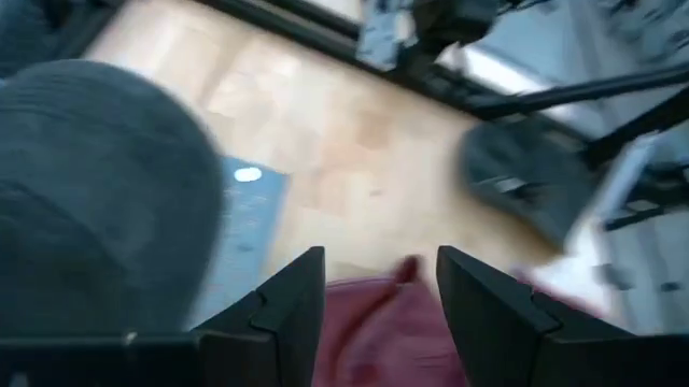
1. Camera distance of the point at (225, 285) (mm)?
roughly 180 millimeters
2. So how far away from us is the point at (460, 299) in this picture (mm)?
roughly 89 millimeters
3. quick q: the point at (529, 364) farther from cam than the point at (429, 86)? Yes or no?
no
4. is the point at (539, 240) closer than 700 millimeters to the camera
Yes or no?
yes
